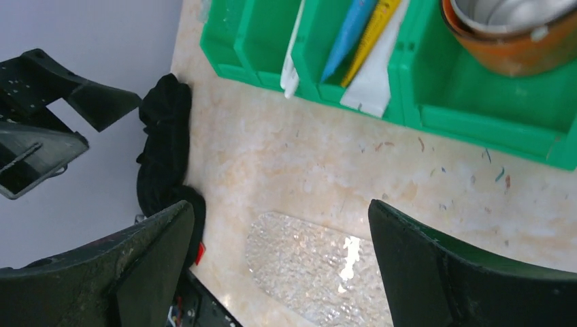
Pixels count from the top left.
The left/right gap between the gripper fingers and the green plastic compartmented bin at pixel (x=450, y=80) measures 152mm to the right.
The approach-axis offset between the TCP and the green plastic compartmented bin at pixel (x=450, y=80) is 151mm.
